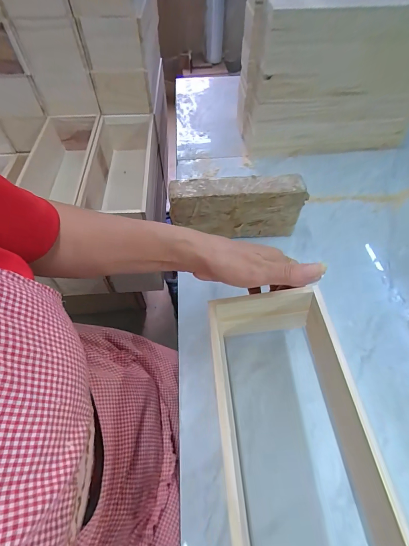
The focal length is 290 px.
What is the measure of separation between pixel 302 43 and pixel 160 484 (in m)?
0.689

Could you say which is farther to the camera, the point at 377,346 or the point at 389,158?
the point at 389,158

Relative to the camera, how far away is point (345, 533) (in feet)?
0.956

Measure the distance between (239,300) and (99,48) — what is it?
2.171 feet

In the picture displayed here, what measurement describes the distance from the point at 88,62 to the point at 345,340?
0.743 metres

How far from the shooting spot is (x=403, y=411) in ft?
1.143

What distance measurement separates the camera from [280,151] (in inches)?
25.10

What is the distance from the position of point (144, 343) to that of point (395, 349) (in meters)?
0.380

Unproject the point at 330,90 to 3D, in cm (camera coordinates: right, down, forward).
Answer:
(22.9, -33.3, 52.8)

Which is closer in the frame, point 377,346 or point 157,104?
point 377,346

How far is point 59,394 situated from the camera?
19.4 cm

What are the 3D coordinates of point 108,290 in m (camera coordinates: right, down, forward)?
(-0.237, 0.042, 0.713)

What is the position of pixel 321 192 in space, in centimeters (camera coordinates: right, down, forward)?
(23.7, -16.4, 58.7)

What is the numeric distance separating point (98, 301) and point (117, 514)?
94.0 cm

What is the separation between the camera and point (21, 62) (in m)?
0.608

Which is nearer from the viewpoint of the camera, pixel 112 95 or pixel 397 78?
pixel 397 78

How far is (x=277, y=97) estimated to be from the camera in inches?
21.41

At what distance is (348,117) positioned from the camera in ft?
1.884

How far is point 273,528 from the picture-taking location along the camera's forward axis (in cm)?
29.5

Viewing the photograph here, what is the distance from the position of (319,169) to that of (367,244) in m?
0.193

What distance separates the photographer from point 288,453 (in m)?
0.335

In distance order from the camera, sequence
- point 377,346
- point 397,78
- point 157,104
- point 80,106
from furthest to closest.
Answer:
point 157,104, point 80,106, point 397,78, point 377,346

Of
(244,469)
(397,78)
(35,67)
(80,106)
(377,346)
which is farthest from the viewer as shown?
(80,106)
